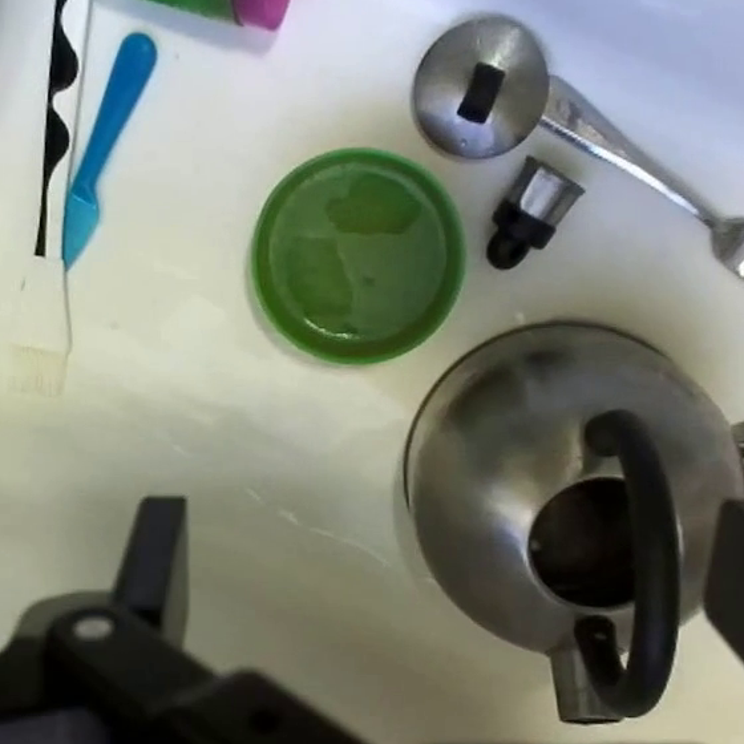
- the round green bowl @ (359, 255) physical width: 12.7 centimeters
